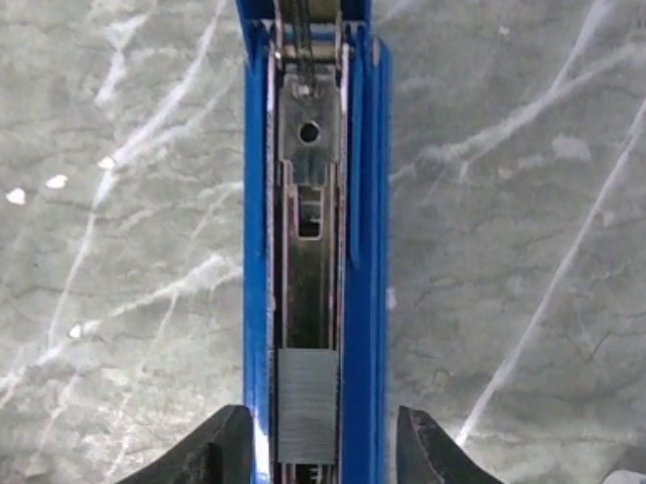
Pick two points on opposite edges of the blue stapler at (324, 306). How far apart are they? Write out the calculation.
Physical span: about 3.2 cm
Opposite edges: (244, 308), (384, 305)
Span in pixels = sqrt((384 - 244)^2 + (308 - 305)^2) = 140 px
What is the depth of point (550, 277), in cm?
17.5
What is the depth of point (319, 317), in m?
0.15
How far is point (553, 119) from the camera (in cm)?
16.6
